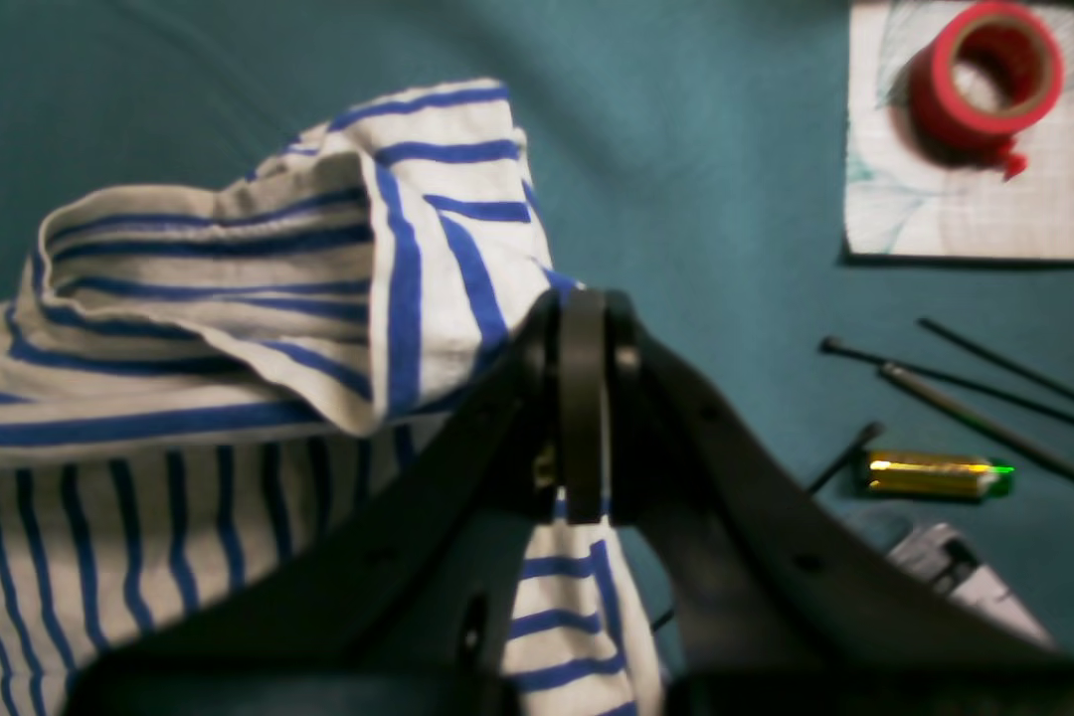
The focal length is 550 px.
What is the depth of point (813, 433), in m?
0.201
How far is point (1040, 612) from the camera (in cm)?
19.9
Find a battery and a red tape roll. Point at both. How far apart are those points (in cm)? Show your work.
Battery: at (897, 473), depth ≈ 19.1 cm
Red tape roll: at (994, 38), depth ≈ 19.5 cm
Gap across the image ≈ 16.1 cm
Depth gap = 19.5 − 19.1 = 0.4 cm
Total distance = √(gap across the image² + depth gap²) = √(16.1² + 0.4²) = 16.1 cm
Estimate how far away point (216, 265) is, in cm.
15.0
